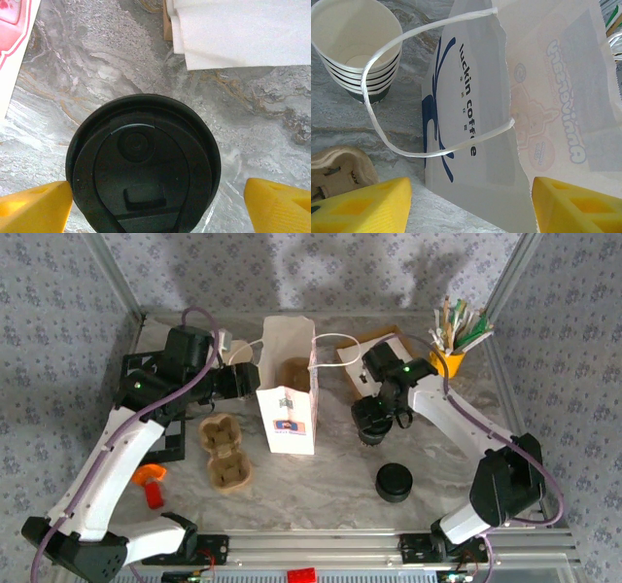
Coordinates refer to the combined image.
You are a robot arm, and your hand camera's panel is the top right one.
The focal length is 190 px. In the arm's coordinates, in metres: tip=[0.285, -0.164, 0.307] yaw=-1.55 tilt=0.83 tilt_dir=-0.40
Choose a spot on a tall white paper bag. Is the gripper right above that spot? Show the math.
Tall white paper bag: pixel (476, 96)
Where the gripper would land: (407, 177)
Gap right in the image: about 0.024 m
Gap up in the image: about 0.070 m
Image right, in the arm's axes = (cos(yaw), sin(yaw)) = (cos(-1.55), sin(-1.55)) = (0.021, -1.000)
Image up, in the arm's axes = (-sin(yaw), cos(yaw)) = (1.000, 0.021)
Move = gap right * image right + gap up * image up = 0.024 * (0.021, -1.000) + 0.070 * (1.000, 0.021) = (0.071, -0.023) m
Target = tip + move = (0.285, -0.164) + (0.071, -0.023) = (0.356, -0.187) m
Length of the move = sqrt(0.071^2 + (-0.023)^2) = 0.075 m
Lined up (within 0.02 m)? 0.075 >= 0.02, so no
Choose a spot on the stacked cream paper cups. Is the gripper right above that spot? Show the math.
Stacked cream paper cups: pixel (358, 43)
Where the gripper would land: (407, 177)
Gap right in the image: about -0.096 m
Gap up in the image: about 0.182 m
Image right, in the arm's axes = (cos(yaw), sin(yaw)) = (cos(-1.55), sin(-1.55)) = (0.021, -1.000)
Image up, in the arm's axes = (-sin(yaw), cos(yaw)) = (1.000, 0.021)
Move = gap right * image right + gap up * image up = -0.096 * (0.021, -1.000) + 0.182 * (1.000, 0.021) = (0.180, 0.100) m
Target = tip + move = (0.285, -0.164) + (0.180, 0.100) = (0.465, -0.064) m
Length of the move = sqrt(0.180^2 + 0.100^2) = 0.206 m
Lined up (within 0.02 m)? 0.206 >= 0.02, so no
